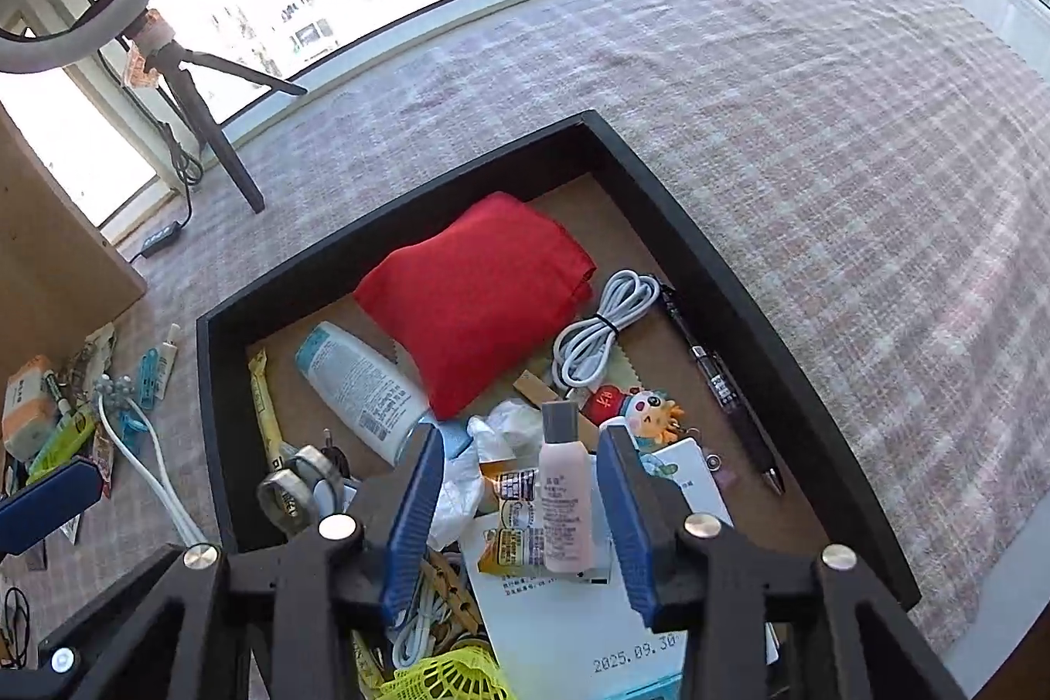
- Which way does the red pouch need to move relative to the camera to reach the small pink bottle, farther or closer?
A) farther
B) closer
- B
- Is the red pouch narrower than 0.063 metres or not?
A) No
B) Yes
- A
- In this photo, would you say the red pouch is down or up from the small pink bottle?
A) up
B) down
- A
